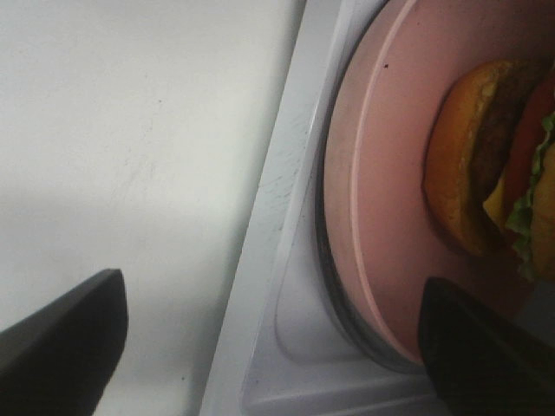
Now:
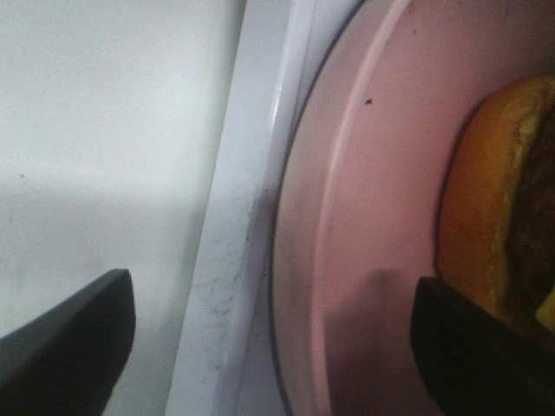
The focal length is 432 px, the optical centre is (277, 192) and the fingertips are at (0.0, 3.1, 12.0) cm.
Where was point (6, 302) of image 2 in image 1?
[142, 184]
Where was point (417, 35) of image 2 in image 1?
[419, 26]
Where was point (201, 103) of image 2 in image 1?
[268, 64]
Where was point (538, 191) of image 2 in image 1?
[491, 129]
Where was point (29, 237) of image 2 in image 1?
[160, 141]
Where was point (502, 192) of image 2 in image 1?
[468, 131]
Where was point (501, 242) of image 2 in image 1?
[465, 164]
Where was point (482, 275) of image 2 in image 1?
[452, 186]
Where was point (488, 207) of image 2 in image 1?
[458, 139]
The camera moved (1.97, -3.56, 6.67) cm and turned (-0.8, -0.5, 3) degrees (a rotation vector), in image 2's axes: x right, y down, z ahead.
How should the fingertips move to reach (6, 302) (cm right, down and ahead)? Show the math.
In image 1: (142, 184)
Lens distortion: small
Corrected for the turn = (142, 184) rotated by (0.8, 0.5, -3) degrees = (146, 185)
Shift in x = 146 - 6 = 140 px
Pixels from centre = 146 - 277 = -131 px
Depth = (focal length × move right - pixels from centre × move ahead) / shift = (432 × 1.97 - (-131) × 6.67) / 140 = (851.04 - (-873.77)) / 140 = 1724.81 / 140 = 12.3 cm
Right of the camera = (x - centre x) × depth / focal length = (6 - 277) × 12.3 / 432 = -7.7 cm
Down from the camera = (y - centre y) × depth / focal length = (302 - 192) × 12.3 / 432 = 3.1 cm
From the fingertips = (right, down, depth) - fingertips = (-7.7, 3.1, 12.3) - (0.0, 3.1, 12.0) = (-7.7, 0.0, 0.3) cm
Would the fingertips close on that exact spot? no
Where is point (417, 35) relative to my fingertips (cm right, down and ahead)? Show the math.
In image 1: (419, 26)
Lens distortion: small
Corrected for the turn = (419, 26) rotated by (0.8, 0.5, -3) degrees = (415, 11)
Shift in y = 11 - 35 = -24 px
Pixels from centre = 11 - 192 = -181 px
Depth = (focal length × move down - pixels from centre × move ahead) / shift = (432 × (-3.56) - (-181) × 6.67) / (-24) = (-1537.92 - (-1207.27)) / (-24) = -330.65 / (-24) = 13.8 cm
Right of the camera = (x - centre x) × depth / focal length = (417 - 277) × 13.8 / 432 = 4.5 cm
Down from the camera = (y - centre y) × depth / focal length = (35 - 192) × 13.8 / 432 = -5.0 cm
From the fingertips = (right, down, depth) - fingertips = (4.5, -5.0, 13.8) - (0.0, 3.1, 12.0) = (4.5, -8.1, 1.8) cm
Would the fingertips close on that exact spot? no
